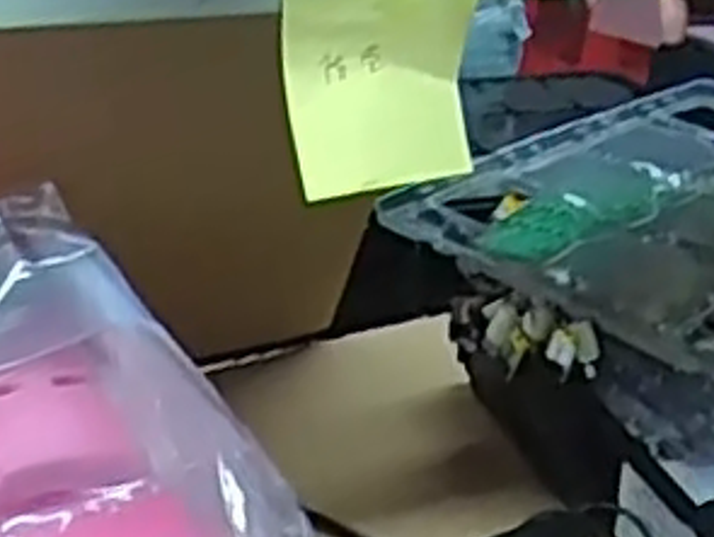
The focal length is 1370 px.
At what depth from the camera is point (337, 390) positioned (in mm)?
1051

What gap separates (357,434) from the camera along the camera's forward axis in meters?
1.01

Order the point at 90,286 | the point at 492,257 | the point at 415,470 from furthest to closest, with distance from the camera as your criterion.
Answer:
the point at 415,470 > the point at 492,257 > the point at 90,286

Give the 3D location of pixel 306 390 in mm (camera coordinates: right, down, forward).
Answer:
(-39, 93, 1067)

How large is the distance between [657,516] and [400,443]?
240 millimetres

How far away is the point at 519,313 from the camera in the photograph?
0.88 meters

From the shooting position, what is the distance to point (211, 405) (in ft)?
2.20

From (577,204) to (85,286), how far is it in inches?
12.59

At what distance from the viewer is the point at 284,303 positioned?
105.3cm

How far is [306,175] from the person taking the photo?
469 millimetres

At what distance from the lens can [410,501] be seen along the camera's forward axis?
954 mm

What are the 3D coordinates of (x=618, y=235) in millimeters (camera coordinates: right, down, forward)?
(164, -21, 859)

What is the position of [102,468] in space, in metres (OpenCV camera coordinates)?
(-0.123, 0.096, 0.681)

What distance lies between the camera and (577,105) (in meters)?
1.39

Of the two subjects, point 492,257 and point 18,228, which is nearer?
point 18,228

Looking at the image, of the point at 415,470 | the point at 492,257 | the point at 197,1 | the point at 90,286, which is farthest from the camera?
the point at 415,470

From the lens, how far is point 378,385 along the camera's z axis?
1.04 meters

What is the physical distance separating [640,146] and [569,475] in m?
0.24

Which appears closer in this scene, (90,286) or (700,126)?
(90,286)

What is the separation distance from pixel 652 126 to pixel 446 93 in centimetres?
52.4

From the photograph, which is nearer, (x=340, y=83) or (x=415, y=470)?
(x=340, y=83)

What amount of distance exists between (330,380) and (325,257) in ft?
0.32

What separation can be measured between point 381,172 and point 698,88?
0.65 m
